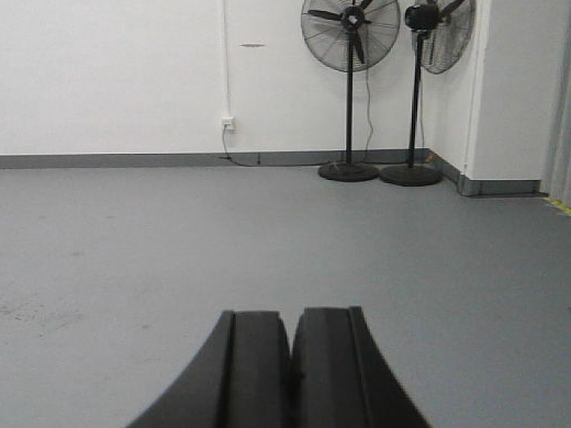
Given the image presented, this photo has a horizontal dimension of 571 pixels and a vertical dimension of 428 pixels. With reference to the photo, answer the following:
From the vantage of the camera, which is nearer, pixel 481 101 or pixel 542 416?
pixel 542 416

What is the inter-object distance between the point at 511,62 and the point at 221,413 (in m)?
3.128

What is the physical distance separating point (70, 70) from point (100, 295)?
2057mm

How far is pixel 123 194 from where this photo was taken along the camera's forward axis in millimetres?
3226

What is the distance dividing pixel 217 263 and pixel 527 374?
1254mm

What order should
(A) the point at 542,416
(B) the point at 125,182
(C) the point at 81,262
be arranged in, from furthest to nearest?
1. (B) the point at 125,182
2. (C) the point at 81,262
3. (A) the point at 542,416

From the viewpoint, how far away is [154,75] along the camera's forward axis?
3588mm

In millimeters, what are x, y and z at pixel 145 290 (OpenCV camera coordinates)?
(-541, 295, 2117)

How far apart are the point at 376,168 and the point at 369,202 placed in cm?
59.9

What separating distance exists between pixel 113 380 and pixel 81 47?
2.591m

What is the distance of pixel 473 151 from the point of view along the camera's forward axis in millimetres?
3041

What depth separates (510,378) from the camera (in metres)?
1.594

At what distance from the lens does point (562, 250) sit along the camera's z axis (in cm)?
242.8

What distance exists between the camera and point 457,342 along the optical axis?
176.4 cm

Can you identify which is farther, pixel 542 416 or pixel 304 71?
pixel 304 71

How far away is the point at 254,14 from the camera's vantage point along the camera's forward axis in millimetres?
3475

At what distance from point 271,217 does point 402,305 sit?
1.041 meters

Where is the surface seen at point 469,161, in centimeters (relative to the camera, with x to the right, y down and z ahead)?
(104.0, -29.5, 309.1)

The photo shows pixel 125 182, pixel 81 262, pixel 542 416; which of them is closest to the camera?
pixel 542 416

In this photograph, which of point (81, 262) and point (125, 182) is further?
point (125, 182)

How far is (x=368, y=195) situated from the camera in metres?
3.166

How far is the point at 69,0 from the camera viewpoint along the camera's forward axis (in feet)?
11.241

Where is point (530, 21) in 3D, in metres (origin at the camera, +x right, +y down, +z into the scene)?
(1.252, -0.985, 2.795)
